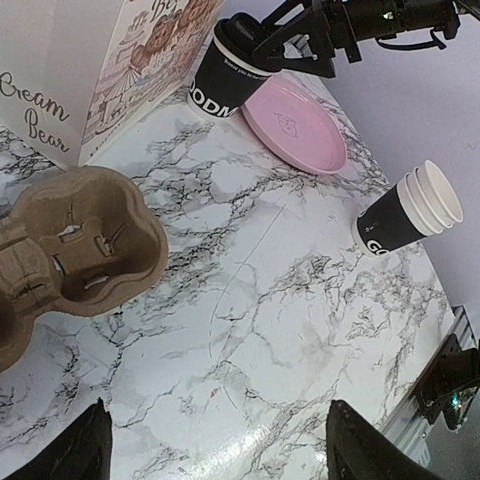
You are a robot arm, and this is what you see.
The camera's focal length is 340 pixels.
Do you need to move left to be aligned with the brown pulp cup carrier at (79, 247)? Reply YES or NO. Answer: YES.
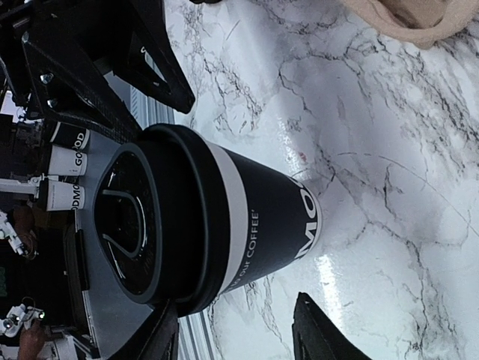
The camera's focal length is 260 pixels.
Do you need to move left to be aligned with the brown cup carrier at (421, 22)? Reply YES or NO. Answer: NO.
